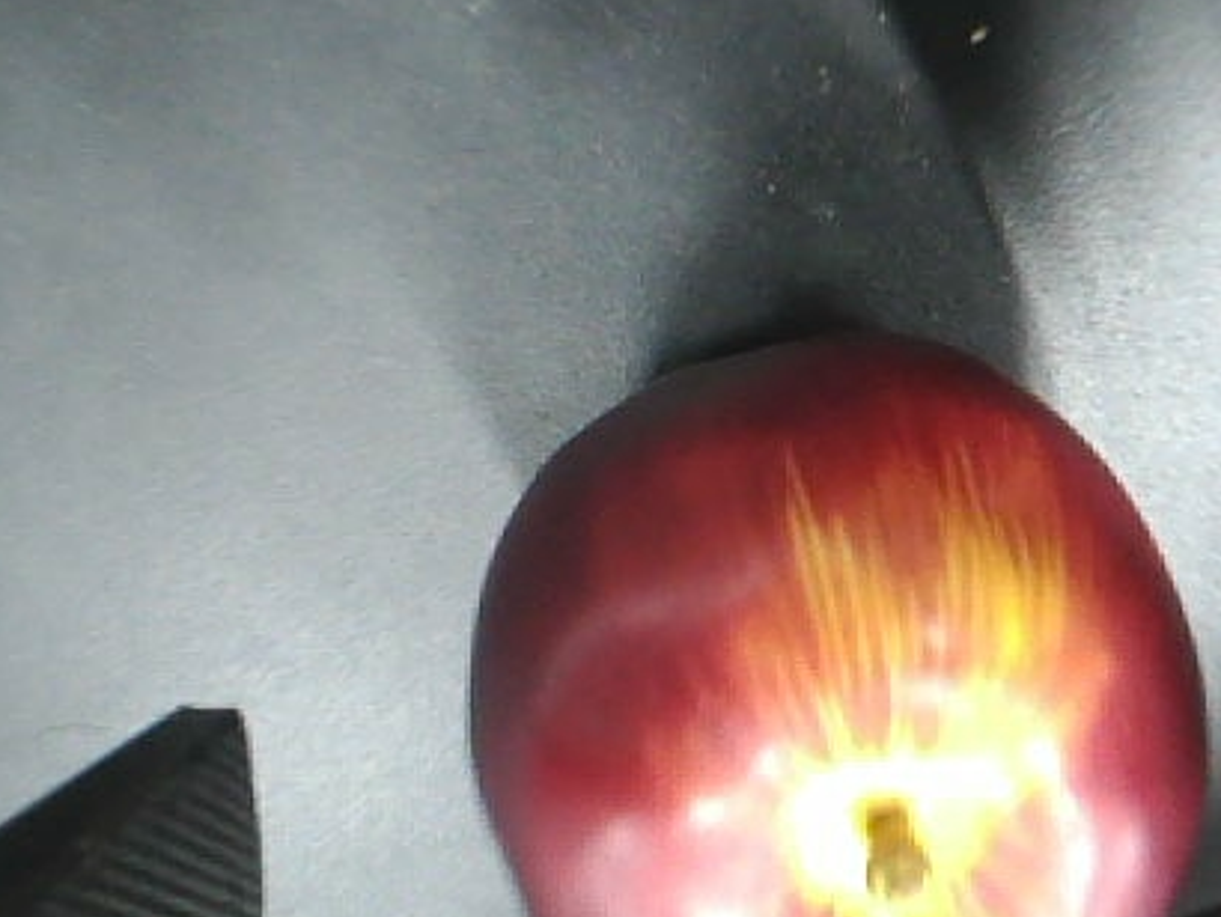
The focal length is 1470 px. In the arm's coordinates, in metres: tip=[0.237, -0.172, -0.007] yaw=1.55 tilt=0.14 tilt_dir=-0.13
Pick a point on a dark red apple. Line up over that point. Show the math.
Dark red apple: at (844, 716)
Spot straight below the gripper: (800, 791)
Gap right in the picture ≈ 0.003 m
Gap up in the picture ≈ 0.006 m
Picture right, in the arm's axes = (cos(yaw), sin(yaw)) = (cos(1.55), sin(1.55)) = (0.021, 1.000)
Picture up, in the arm's axes = (-sin(yaw), cos(yaw)) = (-1.000, 0.021)
Move = gap right × picture right + gap up × picture up = 0.003 × (0.021, 1.000) + 0.006 × (-1.000, 0.021) = (-0.006, 0.003) m
Goal = tip + move = (0.237, -0.172) + (-0.006, 0.003) = (0.231, -0.169) m
Length of the move = √((-0.006)² + 0.003²) = 0.007 m
Lined up before moving (within 0.02 m)? 0.007 < 0.02, so yes
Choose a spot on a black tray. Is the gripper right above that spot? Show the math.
Black tray: at (287, 224)
Spot straight below the gripper: (800, 791)
Gap right in the picture ≈ -0.062 m
Gap up in the picture ≈ 0.020 m
Picture right, in the arm's axes = (cos(yaw), sin(yaw)) = (cos(1.55), sin(1.55)) = (0.021, 1.000)
Picture up, in the arm's axes = (-sin(yaw), cos(yaw)) = (-1.000, 0.021)
Move = gap right × picture right + gap up × picture up = -0.062 × (0.021, 1.000) + 0.020 × (-1.000, 0.021) = (-0.021, -0.062) m
Goal = tip + move = (0.237, -0.172) + (-0.021, -0.062) = (0.216, -0.234) m
Length of the move = √((-0.021)² + (-0.062)²) = 0.065 m
Lined up (within 0.02 m)? 0.065 ≥ 0.02, so no
